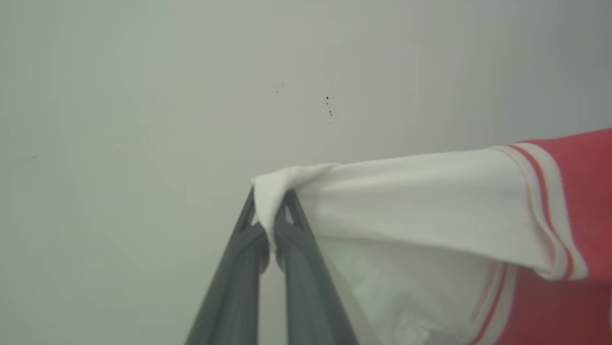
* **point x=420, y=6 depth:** 52.7 centimeters
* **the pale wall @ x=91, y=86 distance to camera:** 43.6 centimeters
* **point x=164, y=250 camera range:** 48.9 centimeters
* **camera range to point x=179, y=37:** 44.6 centimeters
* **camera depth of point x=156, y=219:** 48.2 centimeters
